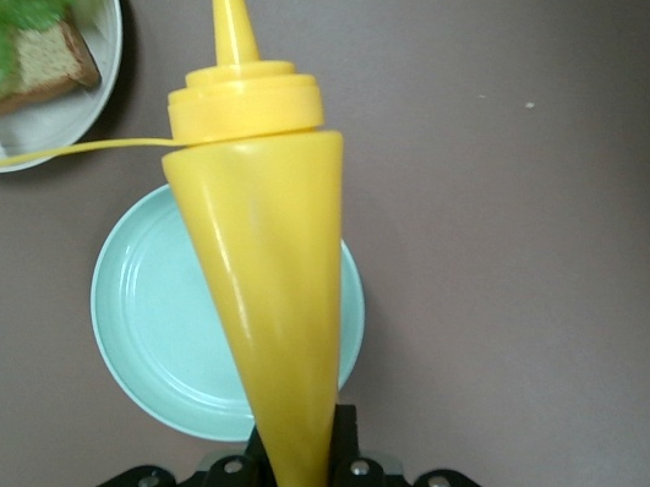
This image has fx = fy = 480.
(1) How far off is the spot at pixel x=205, y=409 from whoever took this picture, in m? No need to be exact. Answer in a sentence.
Solution: The depth is 0.36 meters.
(2) How far away does the beige plate at x=70, y=120 sit from the point where this was shot, in m? No need to be exact. Tell me briefly.
Solution: Roughly 0.36 meters.
(3) Is the yellow squeeze bottle at x=266, y=247 more in the foreground than the mint-green plate at x=157, y=319? Reply YES or NO.
Solution: YES
(4) How far would I have to move to get from the spot at pixel x=415, y=247 to the mint-green plate at x=157, y=319 in a straight line, in m? No need to be exact. Answer in a sentence.
Solution: It's about 0.21 meters.
(5) Guess how far the spot at pixel x=142, y=477 is from the lens. (in m) No need to be exact. Answer in a sentence.
Solution: The camera is 0.11 meters from the spot at pixel x=142, y=477.
(6) Please compute the straight-line distance between the spot at pixel x=89, y=247 and the yellow squeeze bottle at x=266, y=247. (in m) No need to be exact. Answer in a sentence.
Solution: It comes to 0.32 meters.
(7) How far is the spot at pixel x=311, y=202 from me, looking through this camera, in m? No need to be exact. Tell me briefly.
Solution: 0.11 meters, roughly.
